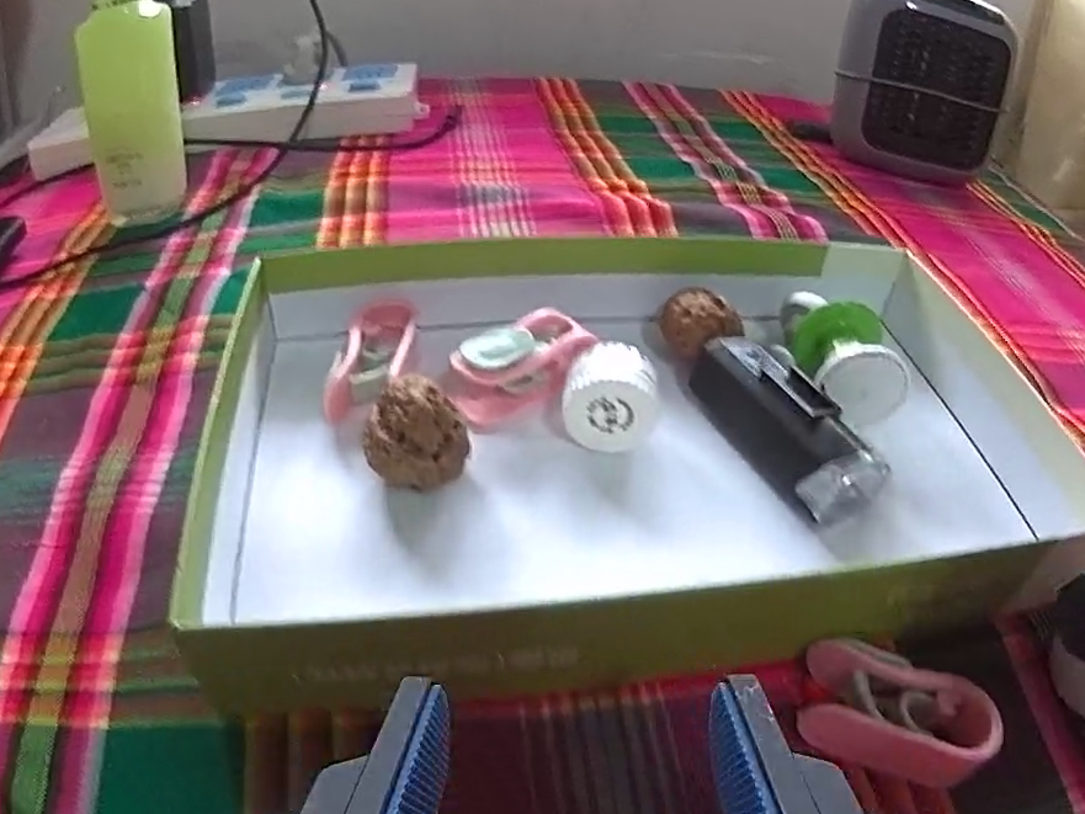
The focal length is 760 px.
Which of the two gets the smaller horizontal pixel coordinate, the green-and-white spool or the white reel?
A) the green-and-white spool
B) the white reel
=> B) the white reel
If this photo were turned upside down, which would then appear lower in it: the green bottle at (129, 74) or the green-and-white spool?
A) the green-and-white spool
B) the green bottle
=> B) the green bottle
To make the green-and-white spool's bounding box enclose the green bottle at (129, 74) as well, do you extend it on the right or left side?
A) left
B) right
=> A) left
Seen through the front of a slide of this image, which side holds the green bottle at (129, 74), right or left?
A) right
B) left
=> B) left
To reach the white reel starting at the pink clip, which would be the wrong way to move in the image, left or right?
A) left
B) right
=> B) right
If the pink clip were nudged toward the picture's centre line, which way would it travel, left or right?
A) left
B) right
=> A) left
